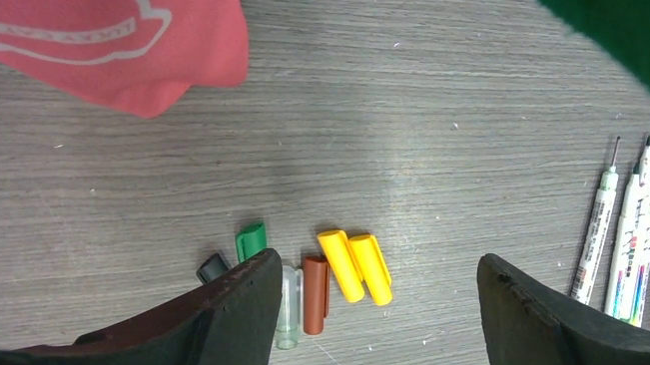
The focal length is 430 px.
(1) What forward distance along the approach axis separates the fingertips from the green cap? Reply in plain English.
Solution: 3.9 cm from the fingertips.
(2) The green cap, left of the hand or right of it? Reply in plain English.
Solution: Pretty sure it's left.
